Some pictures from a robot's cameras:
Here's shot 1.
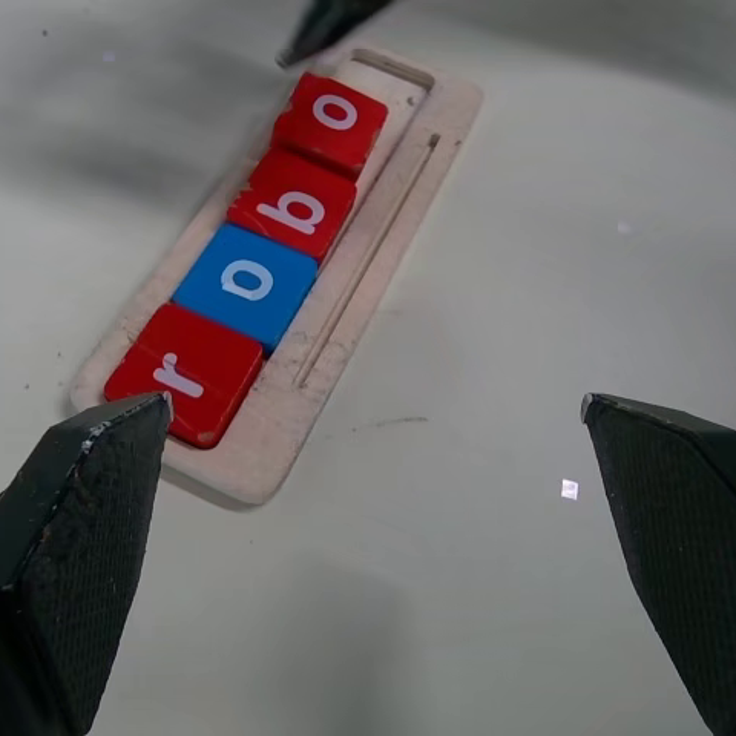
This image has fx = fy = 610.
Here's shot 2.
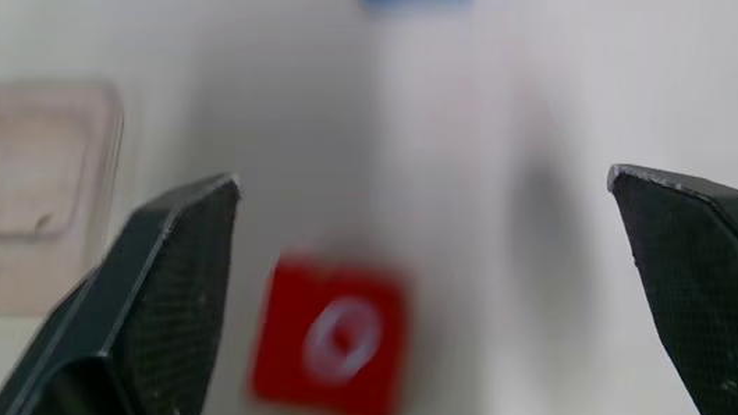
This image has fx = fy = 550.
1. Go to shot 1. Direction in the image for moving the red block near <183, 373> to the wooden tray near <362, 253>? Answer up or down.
Up
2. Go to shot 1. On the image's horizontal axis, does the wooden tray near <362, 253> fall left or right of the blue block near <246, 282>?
Right
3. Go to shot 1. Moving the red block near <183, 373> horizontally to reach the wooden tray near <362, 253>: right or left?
Right
